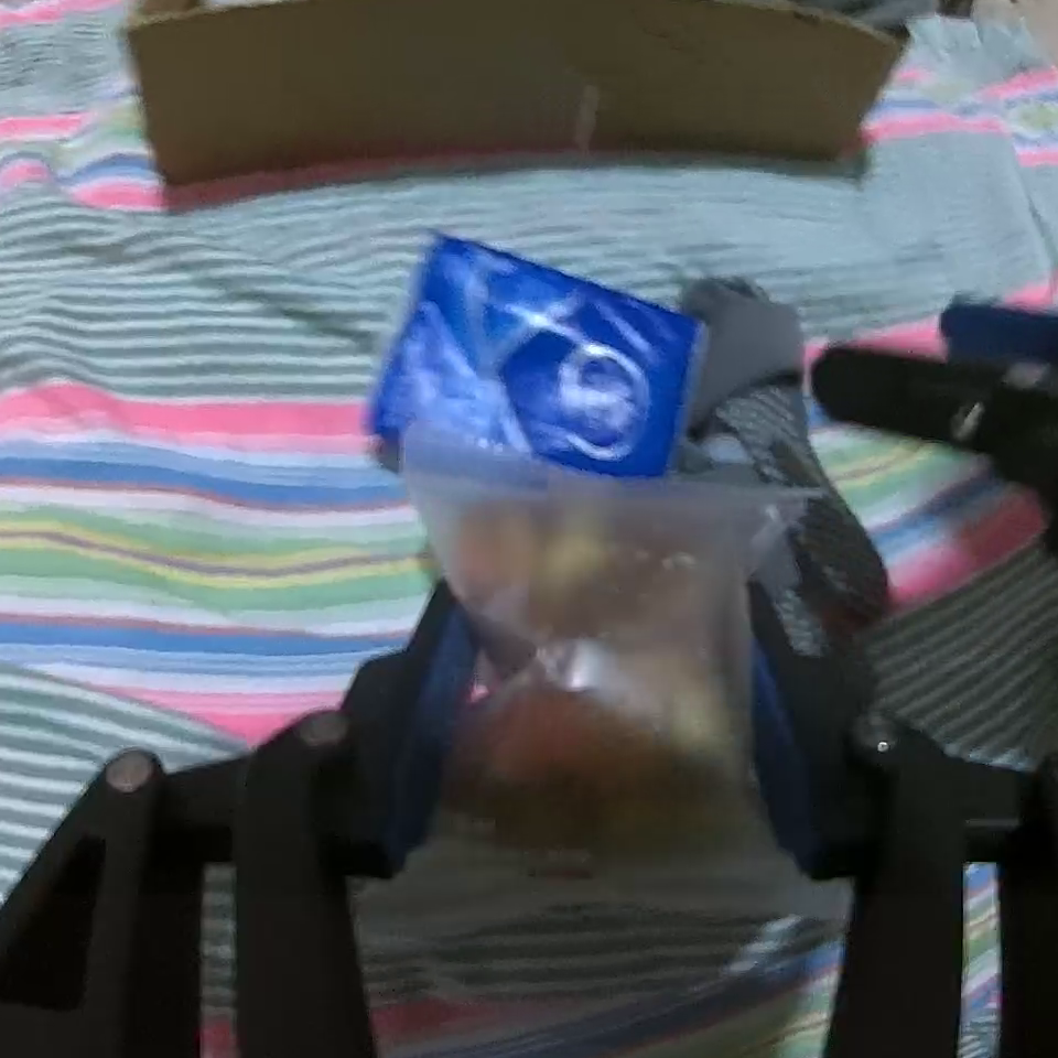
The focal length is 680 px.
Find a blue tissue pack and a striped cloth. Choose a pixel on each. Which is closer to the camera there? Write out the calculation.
Blue tissue pack: at (517, 356), depth ≈ 16.0 cm
Striped cloth: at (51, 495), depth ≈ 11.9 cm
Comparison: 11.9 < 16.0
Closer to the camera: striped cloth
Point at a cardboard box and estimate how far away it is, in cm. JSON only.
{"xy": [419, 47], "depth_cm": 16.2}
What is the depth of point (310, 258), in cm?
17.1
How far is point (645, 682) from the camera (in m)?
0.084
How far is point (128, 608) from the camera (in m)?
0.111
